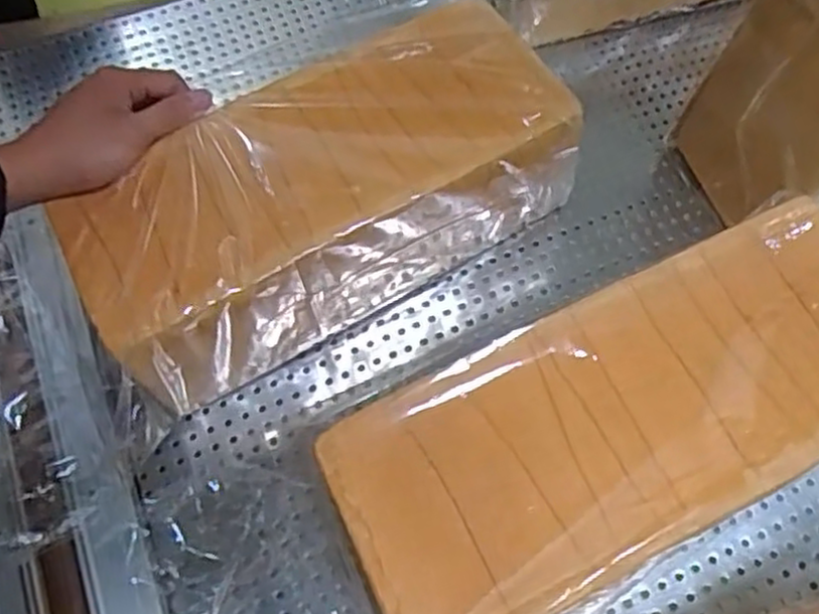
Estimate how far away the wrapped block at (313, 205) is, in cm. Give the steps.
Edge pixels: (91, 325), (550, 71)
Real size ≈ 38.7 cm
Apparent size = √((550 - 91)² + (325 - 71)²) = 525 px
Focal length ≈ 740 px
Depth = focal length × real size / apparent size = 740 × 38.7 / 525 = 54.5 cm
